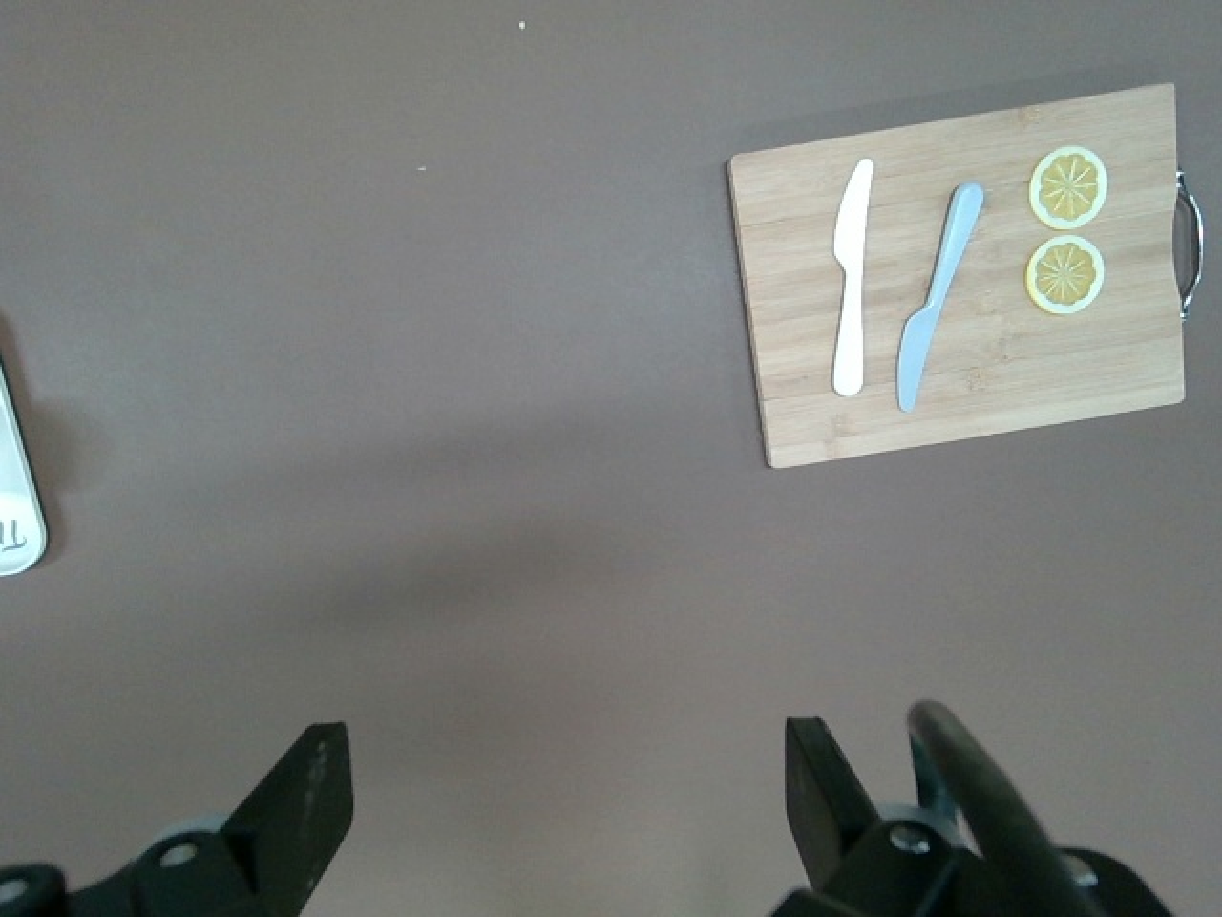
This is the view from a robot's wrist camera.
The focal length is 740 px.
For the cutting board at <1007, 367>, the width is 12.7 inches.
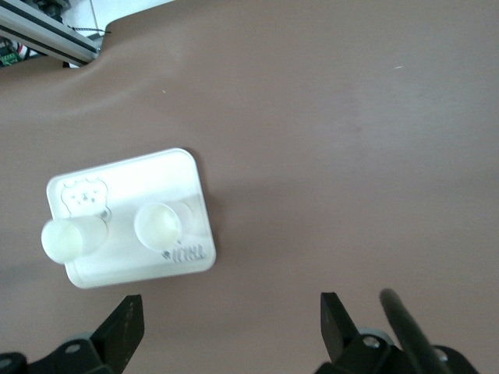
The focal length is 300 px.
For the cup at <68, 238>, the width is 2.7 inches.
